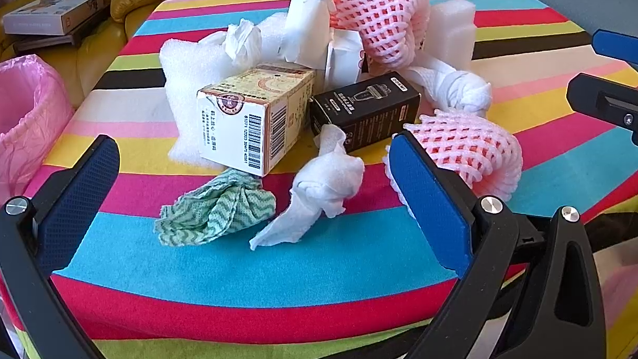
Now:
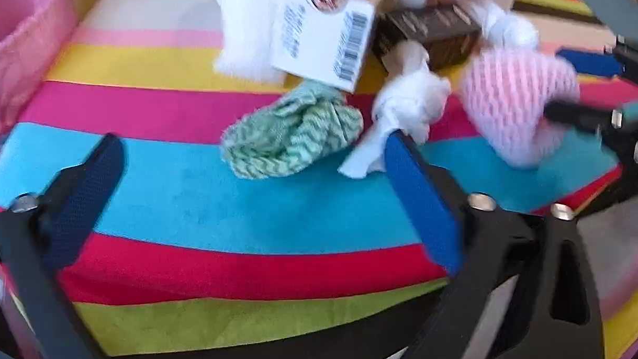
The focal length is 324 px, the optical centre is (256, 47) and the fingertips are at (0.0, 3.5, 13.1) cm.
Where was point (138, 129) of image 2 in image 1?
[108, 205]
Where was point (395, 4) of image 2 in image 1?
[327, 86]
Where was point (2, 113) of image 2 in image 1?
[11, 189]
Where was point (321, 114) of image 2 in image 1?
[232, 197]
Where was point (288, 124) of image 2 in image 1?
[206, 205]
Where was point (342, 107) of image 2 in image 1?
[253, 190]
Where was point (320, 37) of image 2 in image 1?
[228, 134]
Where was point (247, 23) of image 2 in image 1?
[189, 119]
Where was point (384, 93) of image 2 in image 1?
[296, 176]
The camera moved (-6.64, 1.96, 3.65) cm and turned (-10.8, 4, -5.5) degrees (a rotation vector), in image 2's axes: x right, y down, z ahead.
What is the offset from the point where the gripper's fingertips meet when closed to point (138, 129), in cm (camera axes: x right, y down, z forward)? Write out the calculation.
In image 1: (108, 205)
Lens distortion: too large to triangulate
Depth by eye ≈ 17.7 cm
Right of the camera ≈ -6.9 cm
Down from the camera ≈ 4.8 cm
From the fingertips = (right, down, depth) - fingertips = (-6.9, 4.8, 17.7) - (0.0, 3.5, 13.1) = (-6.9, 1.3, 4.6) cm
If I closed now, would that point be between the fingertips? no
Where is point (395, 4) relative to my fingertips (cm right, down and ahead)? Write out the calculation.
In image 1: (327, 86)
Lens distortion: too large to triangulate
Depth by eye ≈ 22.8 cm
Right of the camera ≈ 10.6 cm
Down from the camera ≈ -3.3 cm
From the fingertips = (right, down, depth) - fingertips = (10.6, -3.3, 22.8) - (0.0, 3.5, 13.1) = (10.6, -6.8, 9.7) cm
If I closed now, would that point be between the fingertips? no
